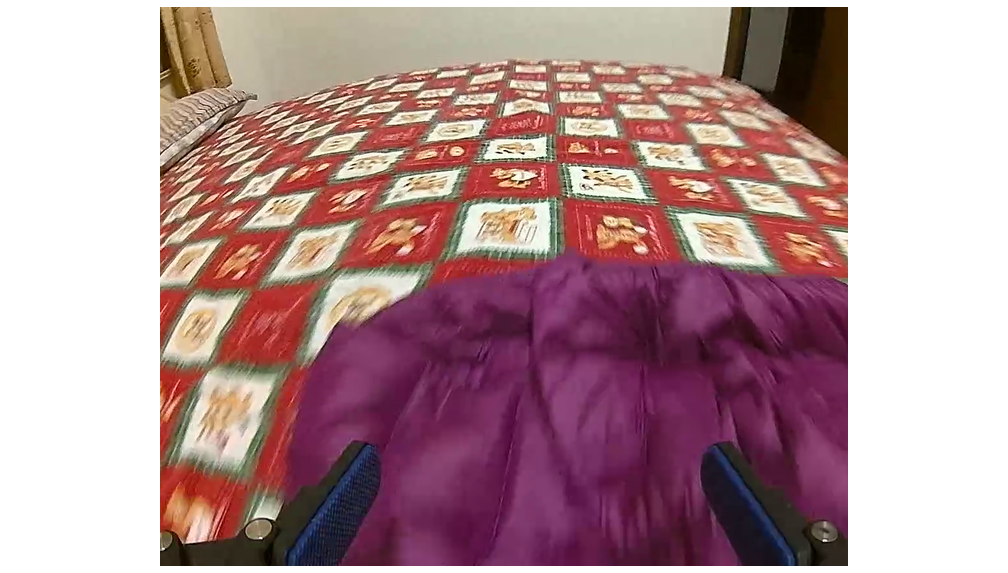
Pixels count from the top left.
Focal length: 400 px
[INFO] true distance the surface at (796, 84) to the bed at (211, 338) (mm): 4139
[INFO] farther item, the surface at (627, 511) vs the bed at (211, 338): bed at (211, 338)
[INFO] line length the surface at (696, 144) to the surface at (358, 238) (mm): 443
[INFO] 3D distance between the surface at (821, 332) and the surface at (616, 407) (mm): 157
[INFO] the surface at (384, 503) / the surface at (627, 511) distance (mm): 107
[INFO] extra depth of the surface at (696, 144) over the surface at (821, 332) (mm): 282
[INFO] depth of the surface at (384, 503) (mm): 152
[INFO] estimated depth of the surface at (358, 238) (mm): 354
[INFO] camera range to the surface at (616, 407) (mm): 184
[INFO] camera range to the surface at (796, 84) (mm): 2572
